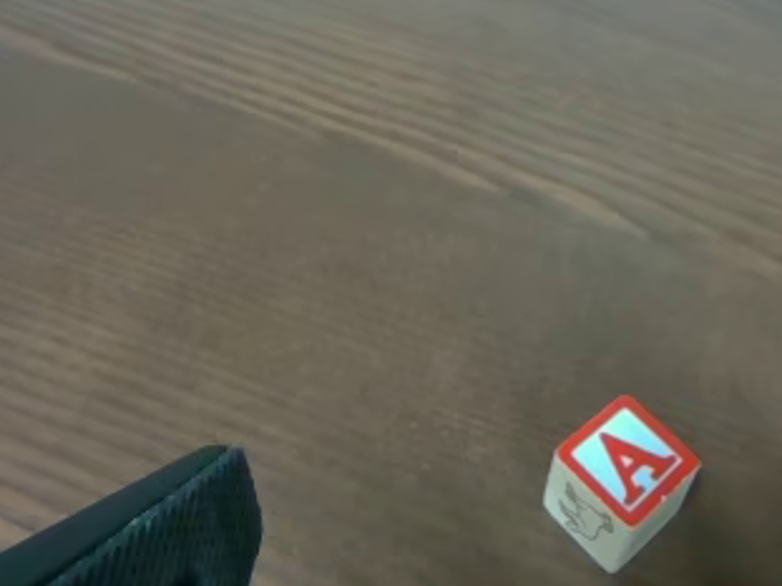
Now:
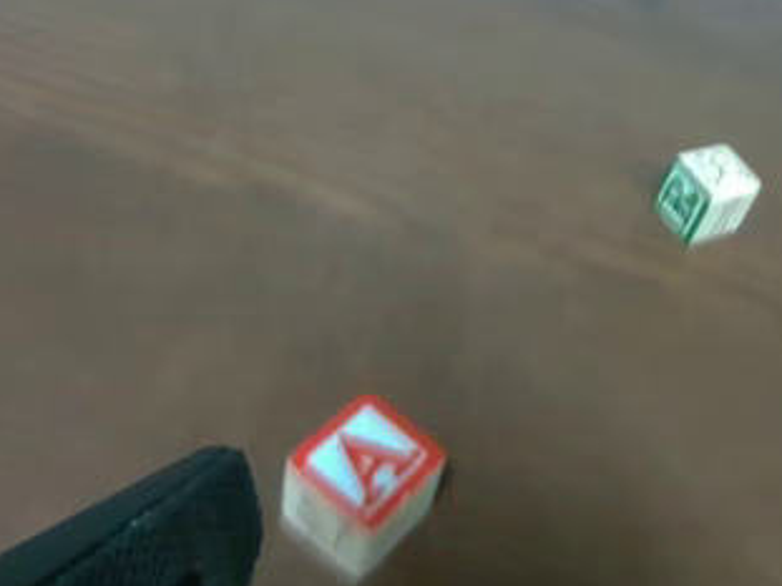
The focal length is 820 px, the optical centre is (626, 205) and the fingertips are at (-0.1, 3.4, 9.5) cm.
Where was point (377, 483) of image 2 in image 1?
[636, 483]
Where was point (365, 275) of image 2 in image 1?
[612, 282]
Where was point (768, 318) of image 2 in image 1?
out of view
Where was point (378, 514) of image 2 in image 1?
[637, 512]
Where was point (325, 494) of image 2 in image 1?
[589, 488]
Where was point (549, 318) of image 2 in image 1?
out of view
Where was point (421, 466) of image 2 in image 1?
[676, 471]
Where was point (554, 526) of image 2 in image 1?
out of view
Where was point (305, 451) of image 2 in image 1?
[570, 446]
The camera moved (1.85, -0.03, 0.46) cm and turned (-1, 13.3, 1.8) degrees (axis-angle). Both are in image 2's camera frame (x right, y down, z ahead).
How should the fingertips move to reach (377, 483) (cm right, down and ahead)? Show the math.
Match in image 1: (636, 483)
Lens distortion: small
With the camera's turn undone = (636, 483) rotated by (1, -13.3, -1.8) degrees = (452, 476)
Disparity in x = 452 - 377 = 75 px
Pixels from centre = 452 - 626 = -174 px
Depth = (focal length · move right - pixels from centre · move ahead) / disparity = (820 · 1.85 - (-174) · 0.46) / 75 = (1517 - (-80.04)) / 75 = 1597.04 / 75 = 21.3 cm
Right of the camera = (x - centre x) · depth / focal length = (377 - 626) · 21.3 / 820 = -6.5 cm
Down from the camera = (y - centre y) · depth / focal length = (483 - 205) · 21.3 / 820 = 7.2 cm
Offset = (right, down, depth) - fingertips = (-6.5, 7.2, 21.3) - (-0.1, 3.4, 9.5) = (-6.4, 3.8, 11.8) cm
Would the fingertips close on that exact spot? no
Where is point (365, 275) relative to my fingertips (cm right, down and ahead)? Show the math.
Match in image 1: (612, 282)
Lens distortion: small
With the camera's turn undone = (612, 282) rotated by (1, -13.3, -1.8) degrees = (420, 273)
Disparity in x = 420 - 365 = 55 px
Pixels from centre = 420 - 626 = -206 px
Depth = (focal length · move right - pixels from centre · move ahead) / disparity = (820 · 1.85 - (-206) · 0.46) / 55 = (1517 - (-94.76)) / 55 = 1611.76 / 55 = 29.3 cm
Right of the camera = (x - centre x) · depth / focal length = (365 - 626) · 29.3 / 820 = -9.3 cm
Down from the camera = (y - centre y) · depth / focal length = (275 - 205) · 29.3 / 820 = 2.5 cm
Offset = (right, down, depth) - fingertips = (-9.3, 2.5, 29.3) - (-0.1, 3.4, 9.5) = (-9.2, -0.9, 19.8) cm
Would the fingertips close on that exact spot? no
